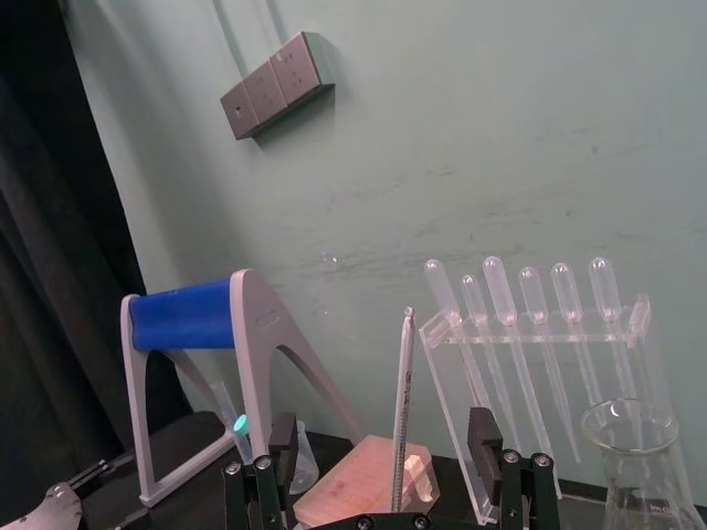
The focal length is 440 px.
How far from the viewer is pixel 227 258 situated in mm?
1111

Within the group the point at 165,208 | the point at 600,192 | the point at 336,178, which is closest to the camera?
the point at 600,192

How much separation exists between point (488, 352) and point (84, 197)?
114.8 cm

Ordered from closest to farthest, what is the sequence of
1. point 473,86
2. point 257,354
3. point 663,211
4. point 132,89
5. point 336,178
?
point 257,354 → point 663,211 → point 473,86 → point 336,178 → point 132,89

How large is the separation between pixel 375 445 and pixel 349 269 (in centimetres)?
43.6

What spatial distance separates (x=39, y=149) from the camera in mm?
882

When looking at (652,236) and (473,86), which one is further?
(473,86)

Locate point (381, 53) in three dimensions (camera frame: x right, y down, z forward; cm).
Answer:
(3.6, -32.8, 64.9)

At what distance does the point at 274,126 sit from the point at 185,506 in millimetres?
652

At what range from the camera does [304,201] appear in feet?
2.824

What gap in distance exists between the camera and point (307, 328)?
0.996 m

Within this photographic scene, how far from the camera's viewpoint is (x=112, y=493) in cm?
65.3

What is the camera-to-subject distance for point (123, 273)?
1164mm

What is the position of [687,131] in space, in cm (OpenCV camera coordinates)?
(35.0, -14.9, 45.7)

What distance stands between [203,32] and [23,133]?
414mm

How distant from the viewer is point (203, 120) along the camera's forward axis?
3.184 feet

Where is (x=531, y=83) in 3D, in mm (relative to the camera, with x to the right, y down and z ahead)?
(216, -234, 535)

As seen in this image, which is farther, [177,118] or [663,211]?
[177,118]

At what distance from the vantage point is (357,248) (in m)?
0.816

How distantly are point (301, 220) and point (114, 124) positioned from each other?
738 mm

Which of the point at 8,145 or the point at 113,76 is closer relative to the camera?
the point at 8,145

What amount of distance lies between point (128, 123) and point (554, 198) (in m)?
1.117

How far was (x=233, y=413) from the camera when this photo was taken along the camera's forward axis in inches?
22.70
